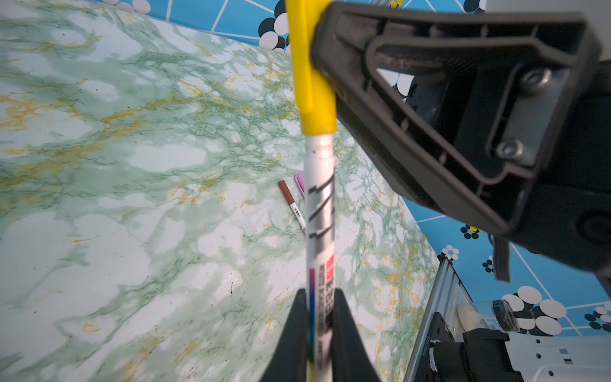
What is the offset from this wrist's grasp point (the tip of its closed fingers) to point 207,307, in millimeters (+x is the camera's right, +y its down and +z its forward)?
(-122, 83, 139)

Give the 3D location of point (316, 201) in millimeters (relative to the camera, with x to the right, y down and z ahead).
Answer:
(0, 7, 64)

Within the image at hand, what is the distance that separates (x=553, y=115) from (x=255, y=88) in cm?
46.0

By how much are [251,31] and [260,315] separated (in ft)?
1.815

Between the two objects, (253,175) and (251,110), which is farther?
(251,110)

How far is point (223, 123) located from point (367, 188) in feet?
1.203

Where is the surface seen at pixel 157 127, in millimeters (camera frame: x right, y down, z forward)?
(-215, -61, 283)

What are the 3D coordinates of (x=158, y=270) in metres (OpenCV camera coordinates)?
(-0.167, 0.090, 0.221)

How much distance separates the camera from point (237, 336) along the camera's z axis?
0.240 metres

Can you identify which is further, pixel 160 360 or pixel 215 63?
pixel 215 63

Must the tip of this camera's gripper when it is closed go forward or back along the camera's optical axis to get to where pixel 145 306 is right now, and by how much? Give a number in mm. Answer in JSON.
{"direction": "forward", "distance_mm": 110}

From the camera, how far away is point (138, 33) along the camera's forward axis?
1.070ft

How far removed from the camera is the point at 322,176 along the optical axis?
0.203 ft

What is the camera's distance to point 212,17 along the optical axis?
0.439 metres

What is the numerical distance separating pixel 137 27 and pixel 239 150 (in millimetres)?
231

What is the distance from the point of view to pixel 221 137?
341 millimetres

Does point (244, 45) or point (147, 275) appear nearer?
point (147, 275)

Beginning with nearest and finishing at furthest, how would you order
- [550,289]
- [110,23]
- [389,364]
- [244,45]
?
[110,23] → [389,364] → [244,45] → [550,289]

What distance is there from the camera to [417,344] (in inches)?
16.61

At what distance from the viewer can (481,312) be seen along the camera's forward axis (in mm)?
546

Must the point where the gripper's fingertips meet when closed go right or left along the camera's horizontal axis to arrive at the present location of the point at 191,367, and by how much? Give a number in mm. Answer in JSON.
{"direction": "left", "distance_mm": 122}

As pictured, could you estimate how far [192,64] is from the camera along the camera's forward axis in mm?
367

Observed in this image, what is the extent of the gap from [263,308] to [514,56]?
0.307 meters

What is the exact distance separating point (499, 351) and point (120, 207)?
1.859 ft

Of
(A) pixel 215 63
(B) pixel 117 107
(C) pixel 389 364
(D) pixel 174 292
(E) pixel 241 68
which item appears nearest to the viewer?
(D) pixel 174 292

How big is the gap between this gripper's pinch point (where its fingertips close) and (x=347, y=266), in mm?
320

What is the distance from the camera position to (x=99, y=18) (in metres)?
0.297
